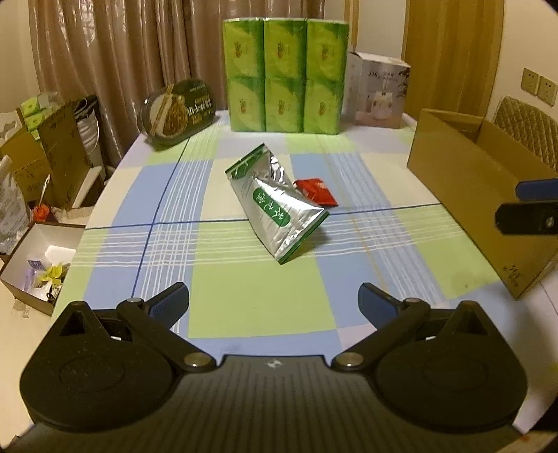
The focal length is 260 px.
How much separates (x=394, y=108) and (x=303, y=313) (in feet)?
1.89

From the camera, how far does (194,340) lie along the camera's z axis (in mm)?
229

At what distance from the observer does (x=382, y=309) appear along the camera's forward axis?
0.348 ft

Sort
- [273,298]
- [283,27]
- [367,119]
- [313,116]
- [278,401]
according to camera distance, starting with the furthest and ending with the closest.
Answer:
[367,119] > [313,116] > [283,27] > [273,298] > [278,401]

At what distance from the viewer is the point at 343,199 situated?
0.39 metres

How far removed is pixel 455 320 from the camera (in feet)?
0.23

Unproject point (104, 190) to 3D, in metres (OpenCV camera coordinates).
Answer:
(-0.317, -0.059, 0.411)

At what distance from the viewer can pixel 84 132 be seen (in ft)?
3.47

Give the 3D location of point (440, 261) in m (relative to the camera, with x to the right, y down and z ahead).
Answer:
(0.226, 0.055, 0.299)

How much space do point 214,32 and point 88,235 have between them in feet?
4.43

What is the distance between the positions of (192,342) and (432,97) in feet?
3.15

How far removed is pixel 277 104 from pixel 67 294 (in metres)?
0.52

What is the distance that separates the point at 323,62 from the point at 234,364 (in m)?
0.54

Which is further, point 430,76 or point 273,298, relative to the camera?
point 430,76

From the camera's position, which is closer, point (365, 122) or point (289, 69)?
point (289, 69)

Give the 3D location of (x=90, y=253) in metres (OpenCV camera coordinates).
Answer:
(-0.264, 0.046, 0.304)

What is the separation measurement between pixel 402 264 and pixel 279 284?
0.16m

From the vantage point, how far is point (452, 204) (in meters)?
0.36

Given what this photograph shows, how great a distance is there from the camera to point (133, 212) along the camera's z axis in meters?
0.37

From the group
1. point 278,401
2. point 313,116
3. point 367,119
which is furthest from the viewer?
point 367,119

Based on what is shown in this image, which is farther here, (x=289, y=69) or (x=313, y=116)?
(x=313, y=116)

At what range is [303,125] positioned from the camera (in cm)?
55.8

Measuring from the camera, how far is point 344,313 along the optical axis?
0.25 meters
